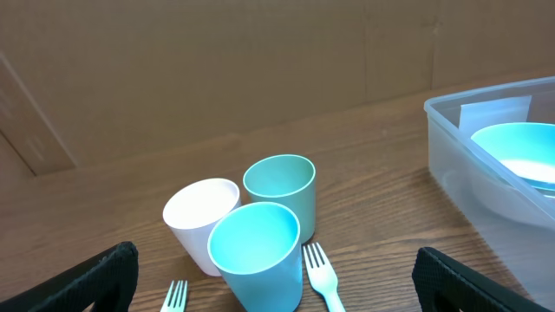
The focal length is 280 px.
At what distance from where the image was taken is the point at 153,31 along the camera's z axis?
0.501 meters

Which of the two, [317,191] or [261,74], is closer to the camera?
[317,191]

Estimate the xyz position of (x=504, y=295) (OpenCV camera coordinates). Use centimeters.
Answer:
(5.1, 3.1, 6.3)

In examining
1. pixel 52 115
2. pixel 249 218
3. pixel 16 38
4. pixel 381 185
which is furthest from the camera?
pixel 52 115

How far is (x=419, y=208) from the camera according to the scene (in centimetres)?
32.7

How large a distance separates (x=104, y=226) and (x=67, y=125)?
286mm

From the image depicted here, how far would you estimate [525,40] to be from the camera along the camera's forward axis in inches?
22.90

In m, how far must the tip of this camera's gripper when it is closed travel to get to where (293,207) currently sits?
0.179

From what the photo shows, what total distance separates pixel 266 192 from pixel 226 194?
0.053 m

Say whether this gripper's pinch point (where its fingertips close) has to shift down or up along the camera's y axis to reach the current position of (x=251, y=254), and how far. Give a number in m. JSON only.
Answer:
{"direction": "down", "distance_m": 0.060}

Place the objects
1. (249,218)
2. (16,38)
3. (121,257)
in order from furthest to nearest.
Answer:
1. (16,38)
2. (249,218)
3. (121,257)

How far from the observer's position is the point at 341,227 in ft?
1.064

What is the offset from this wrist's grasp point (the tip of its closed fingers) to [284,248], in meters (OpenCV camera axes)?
(0.007, 0.051, 0.167)

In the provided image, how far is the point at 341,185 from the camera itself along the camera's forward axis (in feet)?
1.281

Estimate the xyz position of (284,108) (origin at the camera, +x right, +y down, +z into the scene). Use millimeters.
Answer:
(14, -103, 601)

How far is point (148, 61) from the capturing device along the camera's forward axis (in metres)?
0.525

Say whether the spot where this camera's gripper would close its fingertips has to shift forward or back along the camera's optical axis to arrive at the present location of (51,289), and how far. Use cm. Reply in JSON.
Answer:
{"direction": "back", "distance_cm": 3.2}

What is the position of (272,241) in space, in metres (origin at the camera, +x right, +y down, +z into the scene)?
(-0.005, 0.080, 0.268)

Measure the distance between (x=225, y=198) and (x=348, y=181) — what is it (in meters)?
0.183

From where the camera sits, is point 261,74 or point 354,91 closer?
point 261,74

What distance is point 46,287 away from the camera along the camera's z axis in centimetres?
6.4

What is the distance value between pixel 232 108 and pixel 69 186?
14.01 inches

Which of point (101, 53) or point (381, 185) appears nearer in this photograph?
point (381, 185)

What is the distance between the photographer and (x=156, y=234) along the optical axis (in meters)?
0.375

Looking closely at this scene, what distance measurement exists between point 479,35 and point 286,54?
39.8 centimetres

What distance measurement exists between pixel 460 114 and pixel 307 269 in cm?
25.6

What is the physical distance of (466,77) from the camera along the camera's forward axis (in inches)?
23.99
